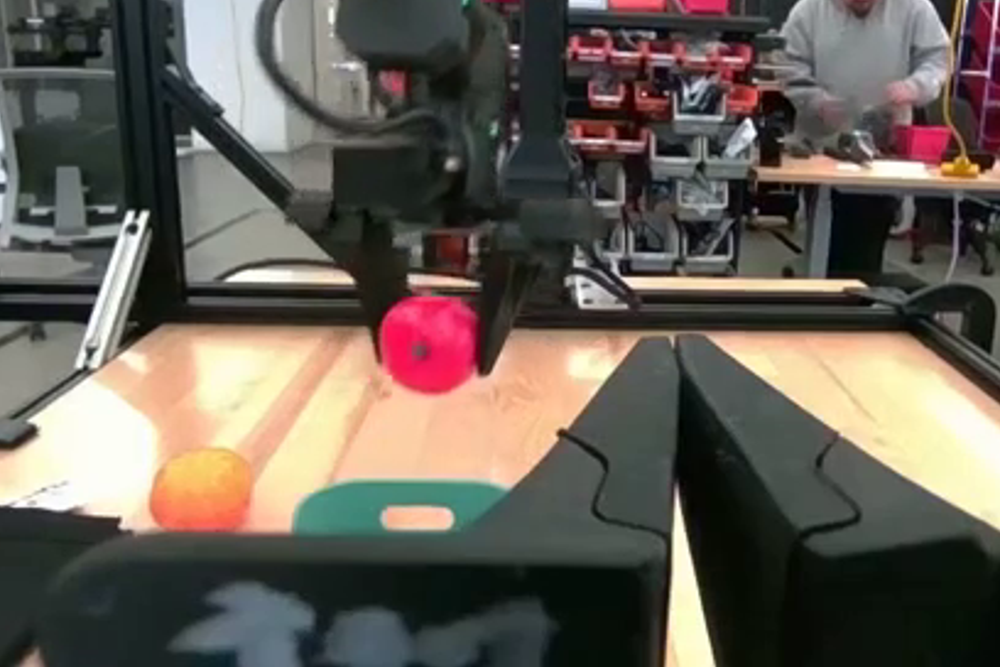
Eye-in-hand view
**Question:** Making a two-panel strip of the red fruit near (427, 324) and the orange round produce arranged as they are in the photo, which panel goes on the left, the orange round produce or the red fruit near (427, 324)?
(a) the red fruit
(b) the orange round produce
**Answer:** (b)

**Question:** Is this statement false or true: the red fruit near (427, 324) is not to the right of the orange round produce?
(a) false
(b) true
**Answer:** (a)

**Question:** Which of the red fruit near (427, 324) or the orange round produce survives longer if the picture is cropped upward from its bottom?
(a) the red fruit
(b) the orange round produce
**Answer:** (a)

